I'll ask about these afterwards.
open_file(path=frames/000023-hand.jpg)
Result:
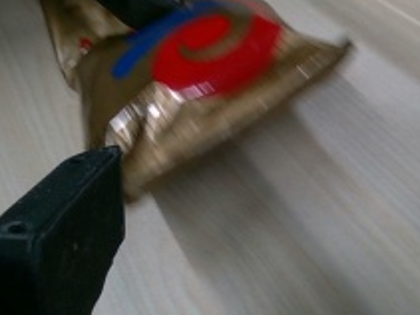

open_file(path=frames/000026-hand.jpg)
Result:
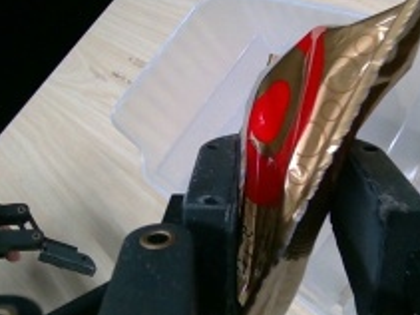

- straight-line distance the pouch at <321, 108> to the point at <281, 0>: 0.208 meters
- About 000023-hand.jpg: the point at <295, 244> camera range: 0.145 meters
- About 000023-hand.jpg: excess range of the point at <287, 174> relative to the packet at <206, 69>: 0.027 meters
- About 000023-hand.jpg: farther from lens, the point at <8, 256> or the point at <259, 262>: The point at <259, 262>
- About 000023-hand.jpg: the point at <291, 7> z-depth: 0.184 meters
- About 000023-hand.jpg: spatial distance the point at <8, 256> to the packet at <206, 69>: 0.081 meters
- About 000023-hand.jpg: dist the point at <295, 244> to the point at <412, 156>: 0.050 meters
